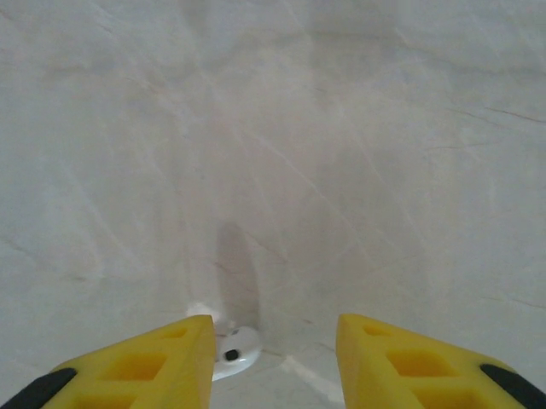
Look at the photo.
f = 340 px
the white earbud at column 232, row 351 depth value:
13.2 centimetres
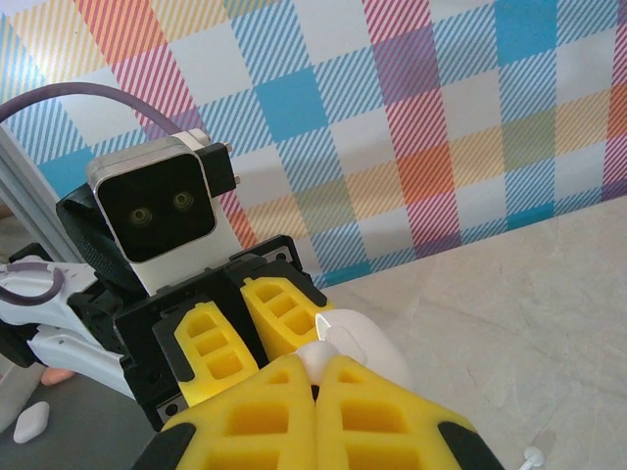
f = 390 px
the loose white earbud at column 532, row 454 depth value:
35.3 centimetres
